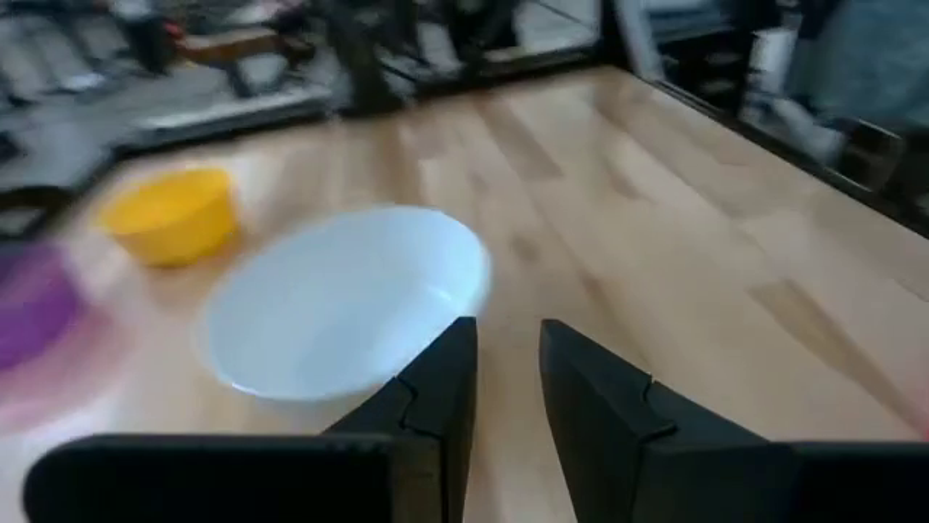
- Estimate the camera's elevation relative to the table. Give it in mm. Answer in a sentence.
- The lens's height over the table is 217 mm.
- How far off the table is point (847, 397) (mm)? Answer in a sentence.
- Relative to the table, the height of point (847, 397) is 0 mm.
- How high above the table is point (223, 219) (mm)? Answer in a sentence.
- Point (223, 219) is 25 mm above the table.
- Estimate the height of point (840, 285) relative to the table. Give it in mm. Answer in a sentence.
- Relative to the table, the height of point (840, 285) is 0 mm.
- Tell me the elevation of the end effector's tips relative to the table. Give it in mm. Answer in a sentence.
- The fingertips are 135 mm off the table.
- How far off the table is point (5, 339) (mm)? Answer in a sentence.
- Point (5, 339) is 31 mm above the table.
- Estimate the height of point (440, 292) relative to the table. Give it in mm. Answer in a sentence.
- Point (440, 292) is 16 mm above the table.
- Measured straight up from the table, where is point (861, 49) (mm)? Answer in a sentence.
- Relative to the table, the height of point (861, 49) is 75 mm.
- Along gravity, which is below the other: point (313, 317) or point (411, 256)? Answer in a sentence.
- The one that's lower is point (313, 317).
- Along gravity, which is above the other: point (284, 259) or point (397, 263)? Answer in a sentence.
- Of point (284, 259) and point (397, 263), point (284, 259) is higher.
